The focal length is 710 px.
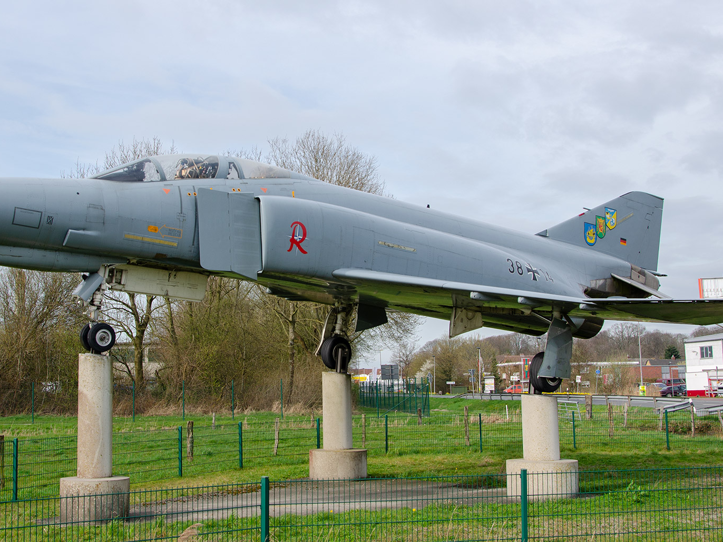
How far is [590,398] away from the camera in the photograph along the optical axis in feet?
87.3

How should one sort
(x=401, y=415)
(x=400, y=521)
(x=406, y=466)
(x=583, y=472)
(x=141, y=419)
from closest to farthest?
(x=400, y=521) < (x=583, y=472) < (x=406, y=466) < (x=141, y=419) < (x=401, y=415)

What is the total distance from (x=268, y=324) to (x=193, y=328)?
3.65 m

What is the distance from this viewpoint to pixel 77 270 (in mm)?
9160

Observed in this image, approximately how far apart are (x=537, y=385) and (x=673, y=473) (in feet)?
12.2

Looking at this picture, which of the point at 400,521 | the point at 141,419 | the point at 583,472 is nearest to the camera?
the point at 400,521

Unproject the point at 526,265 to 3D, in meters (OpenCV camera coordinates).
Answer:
(3.12, -0.11, 13.85)

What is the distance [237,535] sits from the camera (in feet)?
25.2

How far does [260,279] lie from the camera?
10.4 m

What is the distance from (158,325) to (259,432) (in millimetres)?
13812

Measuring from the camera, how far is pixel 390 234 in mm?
11536

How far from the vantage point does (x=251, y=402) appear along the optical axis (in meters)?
30.9

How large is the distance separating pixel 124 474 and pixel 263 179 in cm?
719

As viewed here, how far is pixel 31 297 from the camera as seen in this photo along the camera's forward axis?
3254cm

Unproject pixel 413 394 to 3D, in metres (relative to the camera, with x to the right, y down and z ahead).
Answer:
(2.39, 5.76, 33.49)

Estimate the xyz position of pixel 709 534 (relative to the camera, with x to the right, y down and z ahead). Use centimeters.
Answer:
(409, 312, 881)

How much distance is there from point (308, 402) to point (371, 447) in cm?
1287

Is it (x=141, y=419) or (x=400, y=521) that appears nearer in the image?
(x=400, y=521)

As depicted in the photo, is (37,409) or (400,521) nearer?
(400,521)

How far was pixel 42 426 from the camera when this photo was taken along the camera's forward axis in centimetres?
2352

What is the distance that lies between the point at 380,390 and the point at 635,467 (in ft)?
60.2

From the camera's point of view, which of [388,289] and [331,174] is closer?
[388,289]

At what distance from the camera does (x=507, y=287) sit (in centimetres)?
1314
